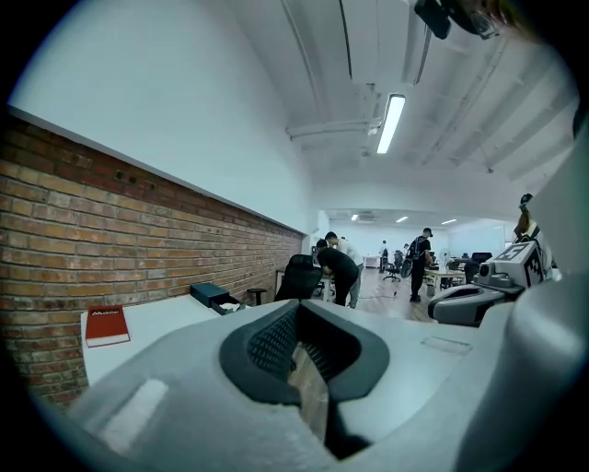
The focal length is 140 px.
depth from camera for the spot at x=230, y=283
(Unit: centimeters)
about 114.7 centimeters
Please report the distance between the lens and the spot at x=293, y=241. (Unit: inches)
about 107.7 inches
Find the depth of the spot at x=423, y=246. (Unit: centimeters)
about 262.3 centimeters
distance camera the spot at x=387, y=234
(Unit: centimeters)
about 475.2 centimeters
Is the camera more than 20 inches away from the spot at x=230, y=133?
yep
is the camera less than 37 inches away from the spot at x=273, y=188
nope
